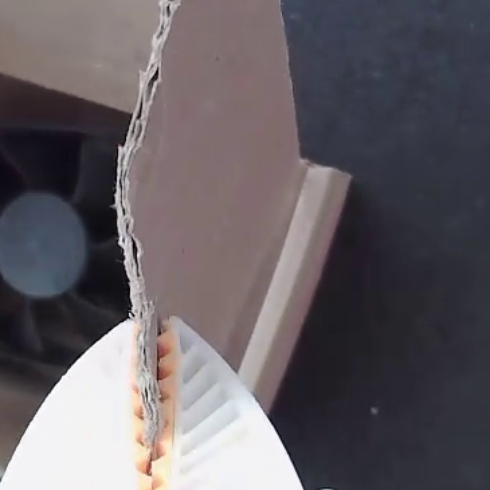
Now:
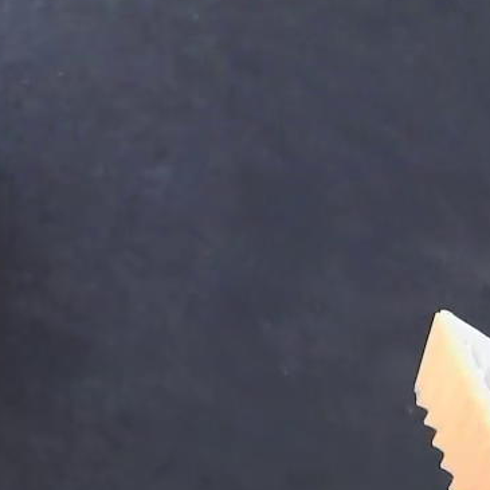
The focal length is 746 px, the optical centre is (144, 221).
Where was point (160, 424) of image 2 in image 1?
out of view
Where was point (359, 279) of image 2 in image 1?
out of view
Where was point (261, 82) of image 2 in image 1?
out of view
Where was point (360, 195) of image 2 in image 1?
out of view
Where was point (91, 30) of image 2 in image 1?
out of view
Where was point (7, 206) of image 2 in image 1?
[484, 373]
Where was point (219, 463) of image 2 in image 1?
out of view
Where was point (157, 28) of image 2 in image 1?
out of view
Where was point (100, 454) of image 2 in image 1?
out of view
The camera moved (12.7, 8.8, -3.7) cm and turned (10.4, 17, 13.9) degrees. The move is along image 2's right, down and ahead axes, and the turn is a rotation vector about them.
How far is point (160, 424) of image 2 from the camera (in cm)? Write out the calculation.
Match in image 1: out of view, so can't triangulate
Depth by eye ≈ 29.1 cm
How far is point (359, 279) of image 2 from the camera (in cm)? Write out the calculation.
Match in image 1: out of view, so can't triangulate
Depth by eye ≈ 29.3 cm
